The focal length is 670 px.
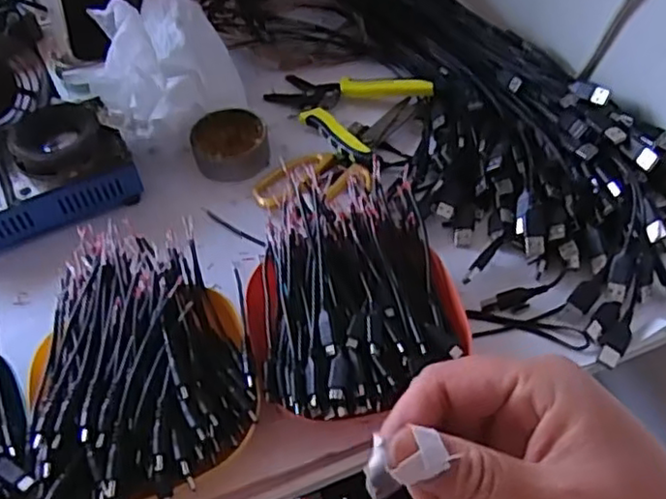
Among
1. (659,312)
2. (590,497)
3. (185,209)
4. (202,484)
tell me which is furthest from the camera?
(185,209)

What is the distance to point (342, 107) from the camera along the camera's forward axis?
1.990 ft

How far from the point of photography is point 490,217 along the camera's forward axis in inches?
20.03

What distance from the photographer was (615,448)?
22.5 cm

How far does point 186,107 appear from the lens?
56.0 cm

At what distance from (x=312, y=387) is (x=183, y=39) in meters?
0.353

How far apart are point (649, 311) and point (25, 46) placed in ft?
1.769

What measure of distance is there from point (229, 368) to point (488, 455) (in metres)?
0.220

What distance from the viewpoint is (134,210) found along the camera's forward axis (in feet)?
1.806

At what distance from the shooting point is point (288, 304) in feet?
1.415

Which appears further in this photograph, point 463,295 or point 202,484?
point 463,295

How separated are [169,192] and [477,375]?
38.6cm

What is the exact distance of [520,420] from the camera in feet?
0.772

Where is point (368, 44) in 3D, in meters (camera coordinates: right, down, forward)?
(0.034, -0.199, 0.646)

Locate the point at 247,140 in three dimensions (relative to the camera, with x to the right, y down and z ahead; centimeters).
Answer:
(-7.4, -9.4, 57.9)

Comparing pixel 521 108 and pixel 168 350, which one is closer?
pixel 168 350

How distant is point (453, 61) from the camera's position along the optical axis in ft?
1.994

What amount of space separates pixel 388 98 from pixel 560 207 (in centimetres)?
20.2

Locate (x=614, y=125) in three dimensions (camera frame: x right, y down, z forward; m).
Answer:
(0.207, -0.092, 0.485)

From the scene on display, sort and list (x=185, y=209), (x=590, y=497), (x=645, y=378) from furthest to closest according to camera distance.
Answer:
(x=645, y=378)
(x=185, y=209)
(x=590, y=497)

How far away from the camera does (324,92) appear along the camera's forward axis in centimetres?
61.4

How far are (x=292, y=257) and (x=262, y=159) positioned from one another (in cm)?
15.4

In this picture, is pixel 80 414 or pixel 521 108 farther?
pixel 521 108
